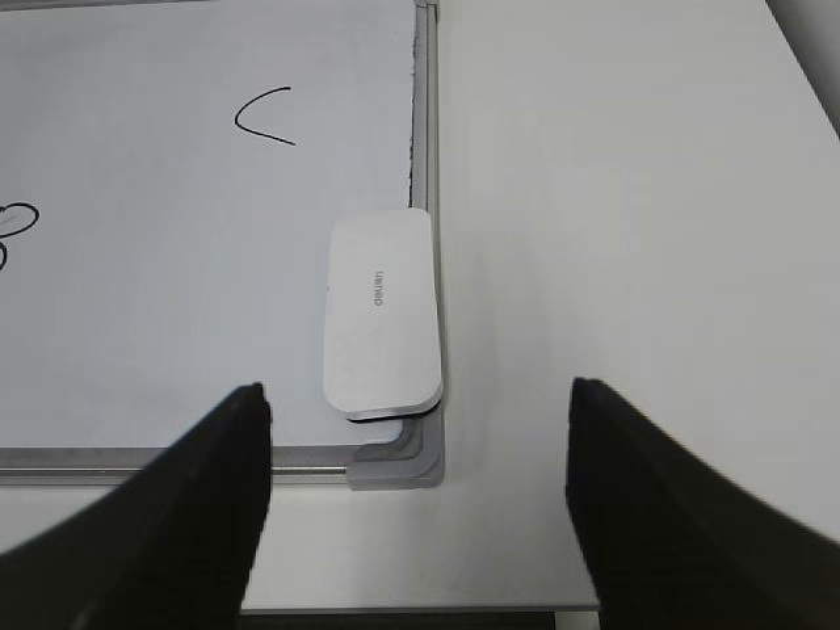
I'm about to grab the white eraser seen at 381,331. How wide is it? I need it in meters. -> 0.058m
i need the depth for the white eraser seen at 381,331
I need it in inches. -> 13.0in
